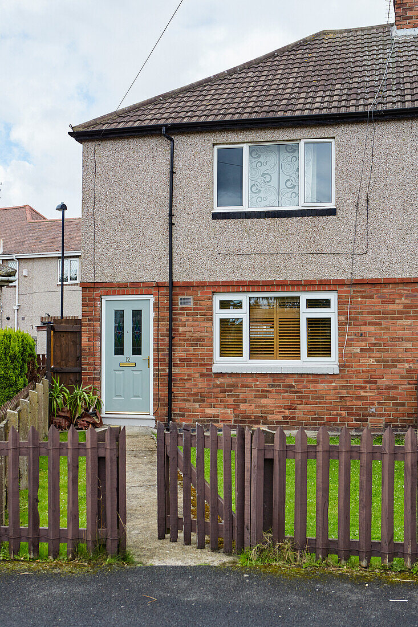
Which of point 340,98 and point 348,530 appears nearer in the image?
point 348,530

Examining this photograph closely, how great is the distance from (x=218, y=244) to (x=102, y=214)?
91.9 inches

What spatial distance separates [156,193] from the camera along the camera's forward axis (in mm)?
10227

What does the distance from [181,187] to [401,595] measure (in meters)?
7.97

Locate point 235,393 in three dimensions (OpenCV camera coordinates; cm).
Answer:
(47, 143, 983)

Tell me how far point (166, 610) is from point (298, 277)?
6974 mm

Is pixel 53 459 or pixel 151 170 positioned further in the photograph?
pixel 151 170

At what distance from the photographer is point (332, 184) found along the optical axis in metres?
9.77

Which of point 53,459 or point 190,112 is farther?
point 190,112

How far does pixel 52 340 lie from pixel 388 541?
804cm

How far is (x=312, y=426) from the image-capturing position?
960cm

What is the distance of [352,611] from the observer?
134 inches

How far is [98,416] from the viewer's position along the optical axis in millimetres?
10016

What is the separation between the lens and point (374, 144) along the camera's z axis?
957 cm

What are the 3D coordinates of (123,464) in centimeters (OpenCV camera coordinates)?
(-66, 116, 423)

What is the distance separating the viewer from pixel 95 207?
34.4ft

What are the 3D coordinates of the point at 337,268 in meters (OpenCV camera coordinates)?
(2.25, -0.78, 9.60)

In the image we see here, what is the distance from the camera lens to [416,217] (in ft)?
30.8

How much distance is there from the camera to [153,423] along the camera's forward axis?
10.2m

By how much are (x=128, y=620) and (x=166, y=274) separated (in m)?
7.28

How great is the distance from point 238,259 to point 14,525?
6.59m
